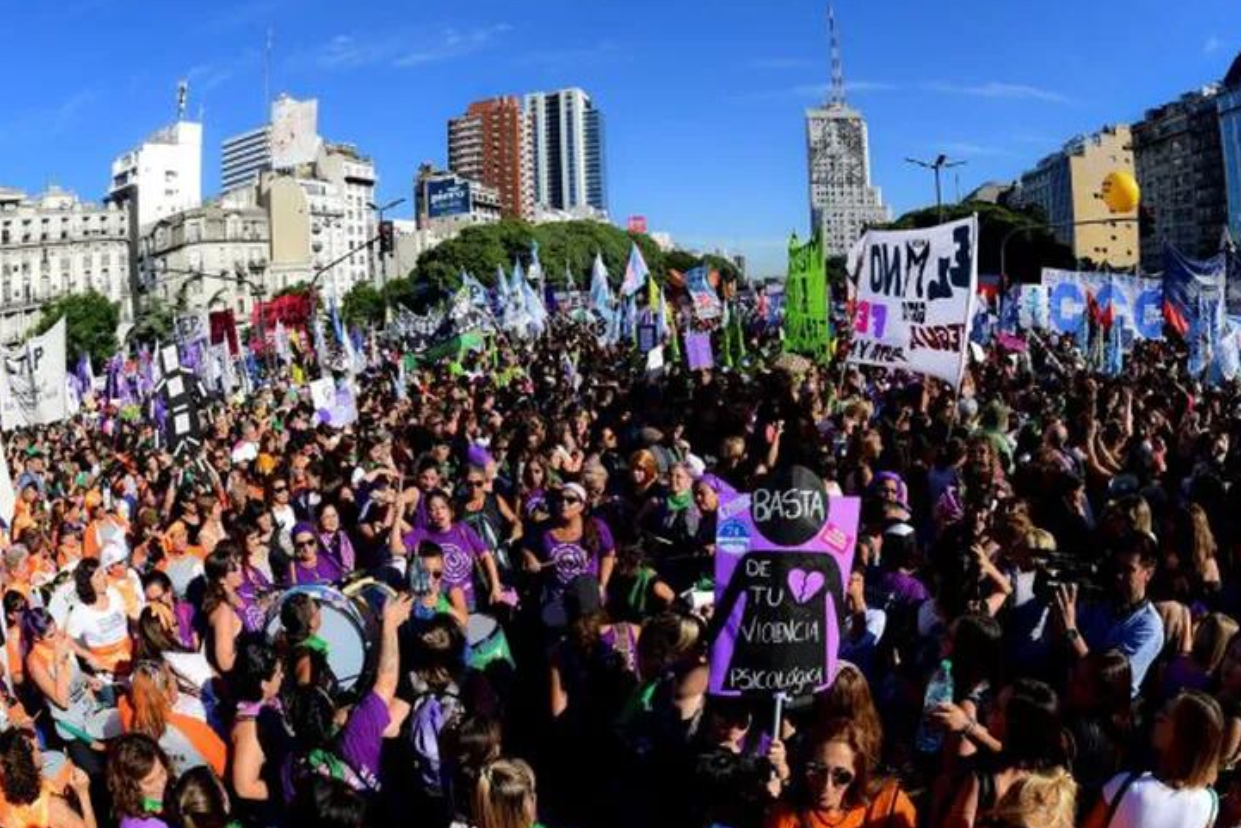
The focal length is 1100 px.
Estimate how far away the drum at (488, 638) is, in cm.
568.8
